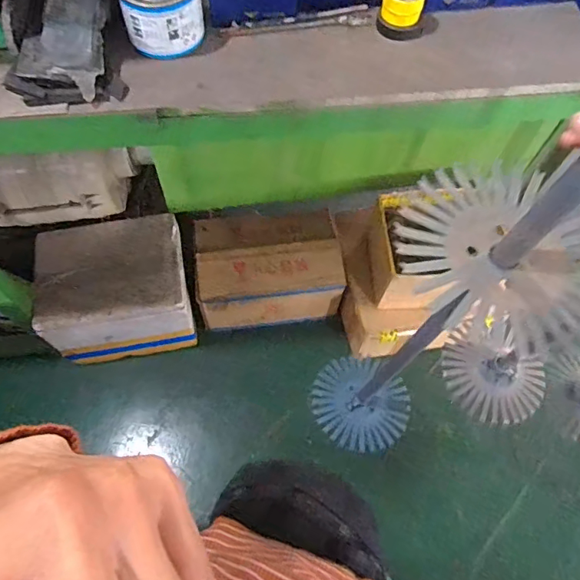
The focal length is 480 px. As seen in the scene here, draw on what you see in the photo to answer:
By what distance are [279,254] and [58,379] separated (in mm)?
826

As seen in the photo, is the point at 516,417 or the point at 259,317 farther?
the point at 259,317

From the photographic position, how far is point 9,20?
0.592m

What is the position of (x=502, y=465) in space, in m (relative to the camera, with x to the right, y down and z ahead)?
(0.602, 0.497, 1.429)

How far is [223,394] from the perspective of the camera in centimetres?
149.6

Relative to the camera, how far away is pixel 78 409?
1.509m

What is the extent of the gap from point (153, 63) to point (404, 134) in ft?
2.614

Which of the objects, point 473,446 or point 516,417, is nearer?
point 516,417

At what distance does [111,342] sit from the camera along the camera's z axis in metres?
1.418

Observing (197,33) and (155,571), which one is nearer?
(155,571)

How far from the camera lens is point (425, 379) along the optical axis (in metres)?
1.510

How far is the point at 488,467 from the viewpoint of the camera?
56.57 inches

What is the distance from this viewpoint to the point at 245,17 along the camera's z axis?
68.0 centimetres

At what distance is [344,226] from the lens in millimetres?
1411

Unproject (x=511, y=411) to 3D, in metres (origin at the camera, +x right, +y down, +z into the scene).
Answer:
(0.435, 0.238, 0.986)

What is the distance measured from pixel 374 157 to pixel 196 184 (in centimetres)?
49.7

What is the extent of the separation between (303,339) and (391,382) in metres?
0.435

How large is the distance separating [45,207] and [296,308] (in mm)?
751

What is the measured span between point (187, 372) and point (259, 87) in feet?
3.484

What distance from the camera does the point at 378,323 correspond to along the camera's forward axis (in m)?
1.383

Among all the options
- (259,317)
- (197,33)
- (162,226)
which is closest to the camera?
(197,33)

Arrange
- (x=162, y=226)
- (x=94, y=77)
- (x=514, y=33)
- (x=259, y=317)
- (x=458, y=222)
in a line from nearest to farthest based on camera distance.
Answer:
1. (x=458, y=222)
2. (x=94, y=77)
3. (x=514, y=33)
4. (x=162, y=226)
5. (x=259, y=317)

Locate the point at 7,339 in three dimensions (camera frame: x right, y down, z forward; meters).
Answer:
(-0.889, 0.156, 1.481)
